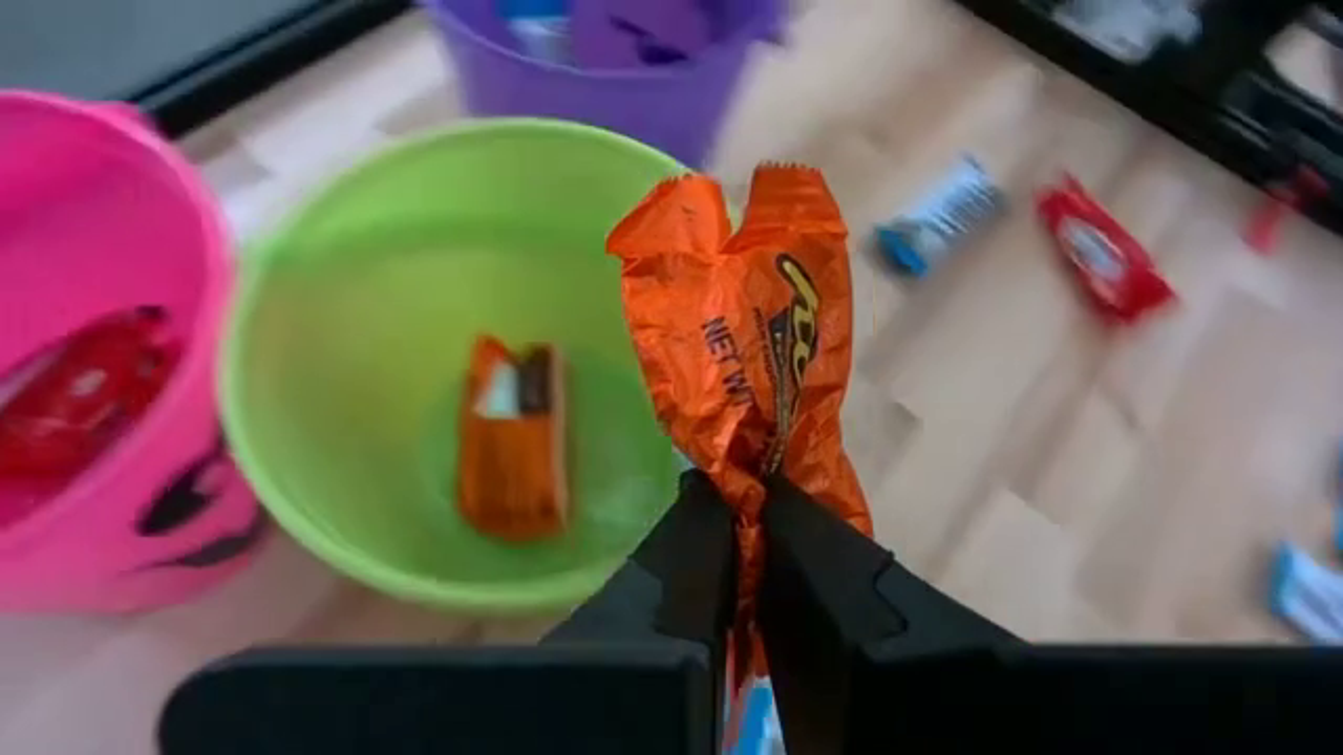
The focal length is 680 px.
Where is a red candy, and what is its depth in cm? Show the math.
Position in the image: (1125, 286)
Opposite edges: (1060, 187), (1144, 313)
Size in the image = sqrt((1144 - 1060)^2 + (313 - 187)^2) = 151 px
Real size: about 7.9 cm
Distance from the camera = focal length * real size / size in the image = 680 * 7.9 / 151 = 35.6 cm
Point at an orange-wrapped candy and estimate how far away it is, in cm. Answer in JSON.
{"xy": [739, 300], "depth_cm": 10.1}
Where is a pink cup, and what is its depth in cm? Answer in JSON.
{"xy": [147, 531], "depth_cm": 18.2}
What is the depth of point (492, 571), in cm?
24.9
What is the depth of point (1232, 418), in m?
0.333
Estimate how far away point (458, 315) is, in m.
0.264
